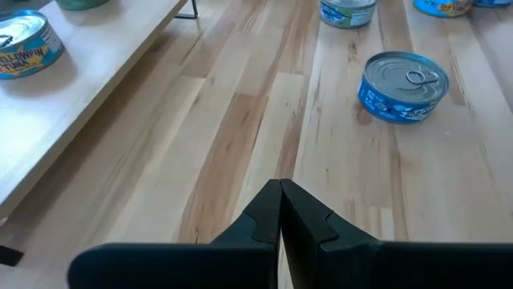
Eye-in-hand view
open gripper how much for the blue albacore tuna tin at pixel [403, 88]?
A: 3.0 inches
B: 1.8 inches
A
